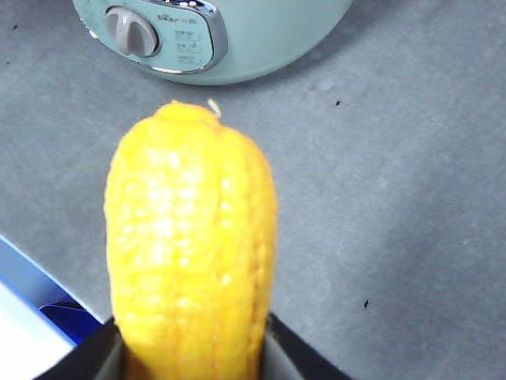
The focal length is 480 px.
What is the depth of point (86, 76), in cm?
43.0
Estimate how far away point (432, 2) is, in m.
0.42
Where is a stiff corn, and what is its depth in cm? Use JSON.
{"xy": [190, 297], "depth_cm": 10.4}
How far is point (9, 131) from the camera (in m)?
0.42
